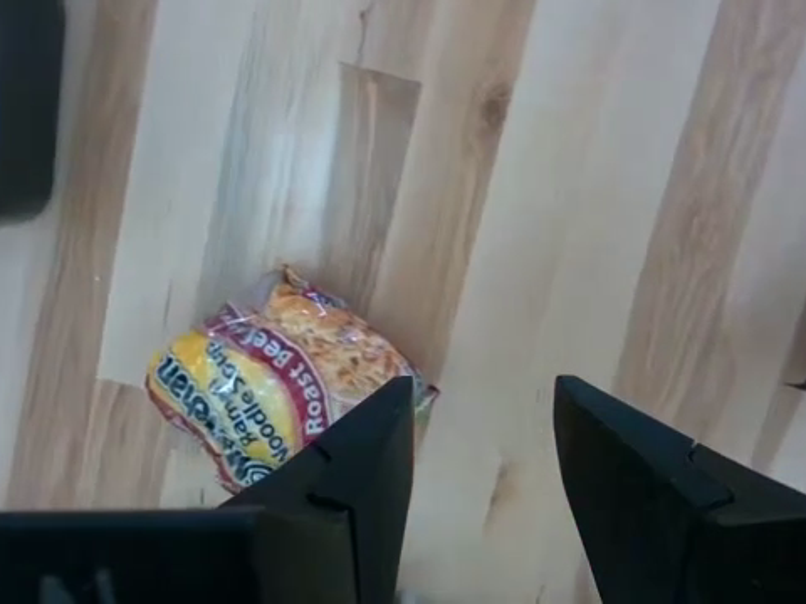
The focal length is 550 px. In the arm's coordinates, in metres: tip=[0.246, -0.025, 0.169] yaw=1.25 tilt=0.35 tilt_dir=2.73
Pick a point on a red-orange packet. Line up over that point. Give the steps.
Red-orange packet: at (277, 395)
Going straight down, the gripper lands at: (443, 343)
Offset right in the picture ≈ -0.075 m
Offset up in the picture ≈ -0.020 m
Picture right, in the arm's axes = (cos(yaw), sin(yaw)) = (cos(1.25), sin(1.25)) = (0.315, 0.949)
Picture up, in the arm's axes = (-sin(yaw), cos(yaw)) = (-0.949, 0.315)
Move = offset right · picture right + offset up · picture up = -0.075 · (0.315, 0.949) + (-0.020) · (-0.949, 0.315) = (-0.005, -0.077) m
Goal = tip + move = (0.246, -0.025) + (-0.005, -0.077) = (0.241, -0.102) m
Distance to move = √((-0.005)² + (-0.077)²) = 0.077 m
Already lined up (within 0.02 m)? 0.077 ≥ 0.02, so no
